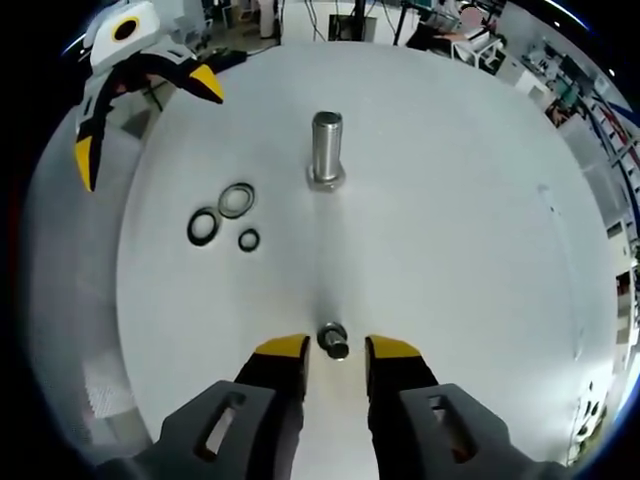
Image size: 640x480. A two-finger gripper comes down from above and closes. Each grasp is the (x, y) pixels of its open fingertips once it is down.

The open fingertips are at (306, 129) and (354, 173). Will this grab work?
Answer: Yes

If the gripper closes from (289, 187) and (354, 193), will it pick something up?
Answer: No

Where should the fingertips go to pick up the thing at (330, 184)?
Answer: [[297, 151], [354, 155]]

